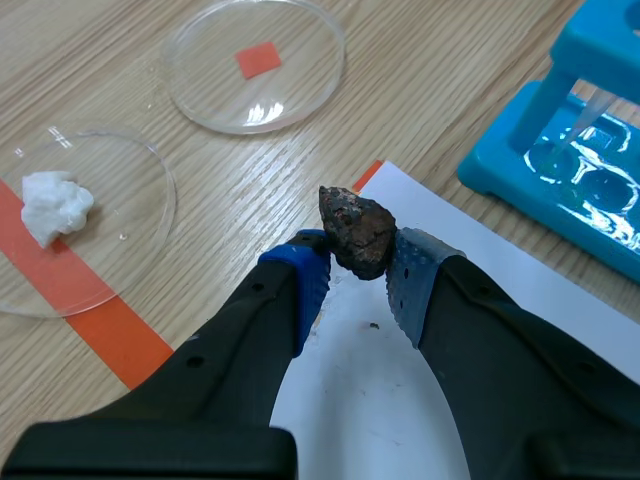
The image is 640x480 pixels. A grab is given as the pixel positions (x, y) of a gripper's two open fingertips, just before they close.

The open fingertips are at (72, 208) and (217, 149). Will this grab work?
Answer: No

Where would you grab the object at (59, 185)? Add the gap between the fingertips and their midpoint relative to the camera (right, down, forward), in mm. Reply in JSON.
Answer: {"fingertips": [[12, 260], [106, 166]], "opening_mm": 54, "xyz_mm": [-113, -15, 169]}

